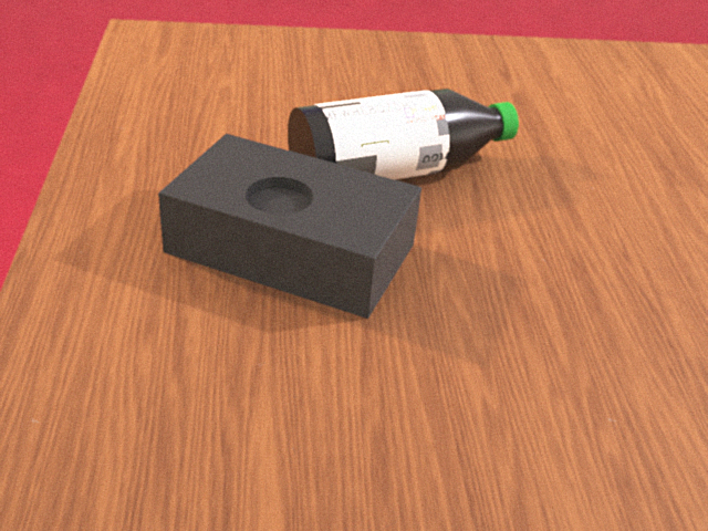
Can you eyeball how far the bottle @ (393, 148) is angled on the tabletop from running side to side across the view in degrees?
23
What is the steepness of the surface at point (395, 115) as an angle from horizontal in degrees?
28
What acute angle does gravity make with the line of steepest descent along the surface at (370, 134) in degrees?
40
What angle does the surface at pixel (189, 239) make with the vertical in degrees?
0
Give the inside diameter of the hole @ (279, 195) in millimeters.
44
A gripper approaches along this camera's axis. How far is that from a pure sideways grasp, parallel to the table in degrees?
38
